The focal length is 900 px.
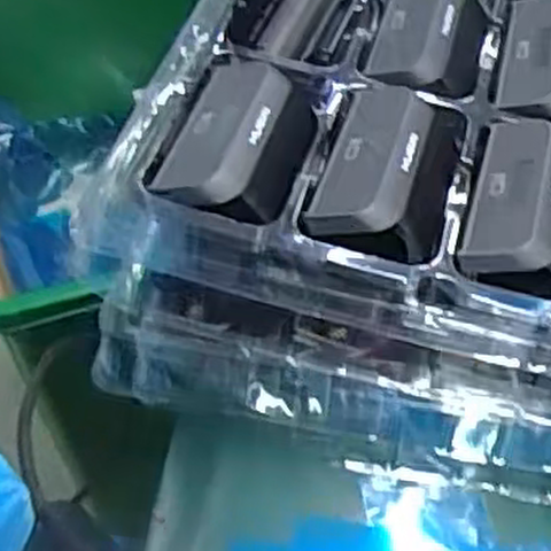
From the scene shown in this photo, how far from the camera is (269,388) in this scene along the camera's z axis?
1.249ft

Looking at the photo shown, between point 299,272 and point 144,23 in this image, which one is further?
point 144,23

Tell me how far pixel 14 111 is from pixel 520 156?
809 mm

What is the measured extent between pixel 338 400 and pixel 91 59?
0.74 metres

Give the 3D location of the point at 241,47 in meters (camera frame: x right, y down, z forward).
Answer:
(-0.015, -0.099, 0.389)

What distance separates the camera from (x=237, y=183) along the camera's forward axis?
33.2 centimetres

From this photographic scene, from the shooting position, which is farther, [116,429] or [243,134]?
[116,429]

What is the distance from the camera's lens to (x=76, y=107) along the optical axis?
1042 millimetres

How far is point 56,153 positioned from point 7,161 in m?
0.06

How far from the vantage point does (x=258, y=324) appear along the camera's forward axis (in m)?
0.38

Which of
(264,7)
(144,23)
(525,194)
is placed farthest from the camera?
(144,23)

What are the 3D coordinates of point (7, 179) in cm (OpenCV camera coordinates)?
(-29.5, -10.9, 104.1)

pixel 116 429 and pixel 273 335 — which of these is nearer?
pixel 273 335

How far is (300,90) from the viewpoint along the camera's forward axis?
39.8 cm

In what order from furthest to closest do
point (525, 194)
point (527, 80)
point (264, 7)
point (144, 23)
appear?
point (144, 23) > point (264, 7) > point (527, 80) > point (525, 194)

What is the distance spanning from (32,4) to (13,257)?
29.8 centimetres

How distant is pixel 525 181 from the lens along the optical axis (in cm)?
33.5

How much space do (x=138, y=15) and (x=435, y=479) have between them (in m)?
0.74

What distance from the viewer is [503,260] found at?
31.7 centimetres

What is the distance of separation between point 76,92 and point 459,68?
73.3cm

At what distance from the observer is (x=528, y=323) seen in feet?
1.07

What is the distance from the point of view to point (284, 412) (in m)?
0.38

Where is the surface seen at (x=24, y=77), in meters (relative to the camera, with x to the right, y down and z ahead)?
(-0.277, -0.222, 1.029)
